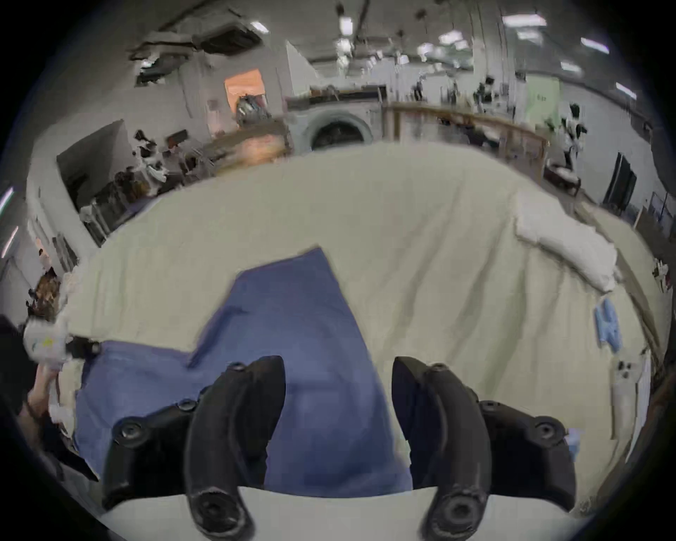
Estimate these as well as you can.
Prompt: Camera-wise, the spot at (314, 231) or the spot at (298, 98), which is closer?
Response: spot at (314, 231)

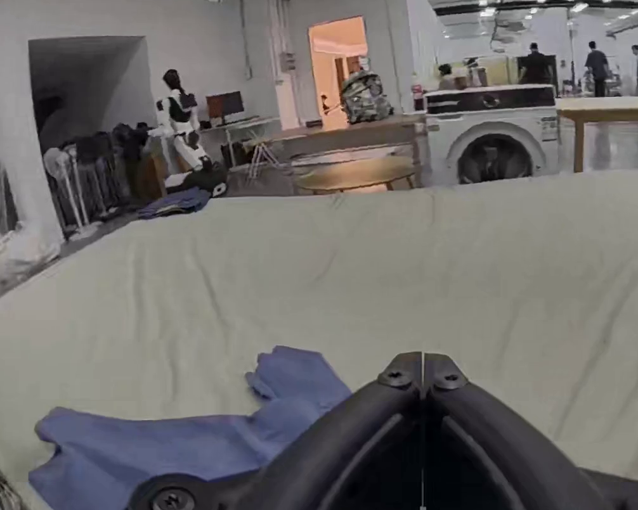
Prompt: Camera-wise, the spot at (318, 66) or the spot at (288, 312), which is closer?
Response: spot at (288, 312)

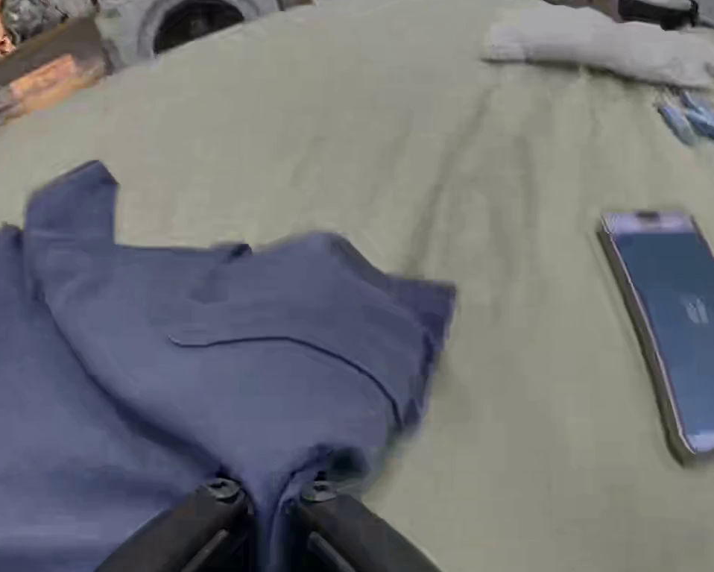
Prompt: Camera-wise, the spot at (555, 471) or the spot at (21, 159), which is closer?
Response: spot at (555, 471)

